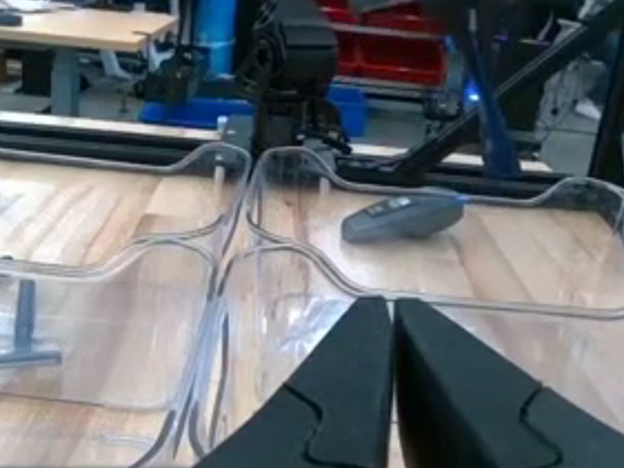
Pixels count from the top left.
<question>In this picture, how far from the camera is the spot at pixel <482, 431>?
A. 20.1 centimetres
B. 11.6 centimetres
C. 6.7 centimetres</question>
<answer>C.</answer>
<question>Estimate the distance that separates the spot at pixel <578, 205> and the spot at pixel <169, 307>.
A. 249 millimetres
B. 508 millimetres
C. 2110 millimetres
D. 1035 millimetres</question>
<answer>B.</answer>
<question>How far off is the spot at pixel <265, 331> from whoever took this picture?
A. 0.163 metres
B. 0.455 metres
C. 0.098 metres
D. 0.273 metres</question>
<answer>B.</answer>
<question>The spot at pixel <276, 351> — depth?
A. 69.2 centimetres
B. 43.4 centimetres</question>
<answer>B.</answer>
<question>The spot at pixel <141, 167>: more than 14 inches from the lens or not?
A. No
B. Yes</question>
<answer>B.</answer>
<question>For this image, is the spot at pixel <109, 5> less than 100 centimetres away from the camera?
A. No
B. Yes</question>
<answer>A.</answer>
